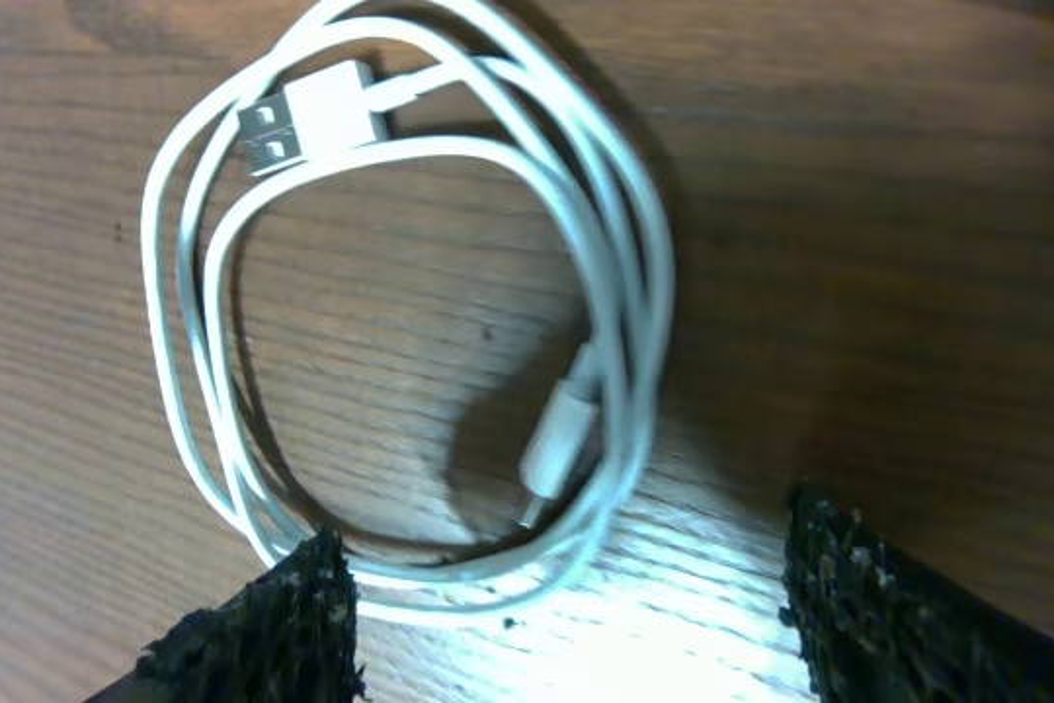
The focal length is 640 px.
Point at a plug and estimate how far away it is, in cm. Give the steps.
Pixel: (313, 120)
Edges: (298, 79), (320, 152)
Apparent size = √((320 - 298)² + (152 - 79)²) = 76 px
True size ≈ 1.3 cm
Distance from the camera = focal length × true size / apparent size = 640 × 1.3 / 76 = 10.9 cm
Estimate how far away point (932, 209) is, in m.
0.08
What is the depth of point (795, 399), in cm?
9.3
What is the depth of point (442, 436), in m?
0.11
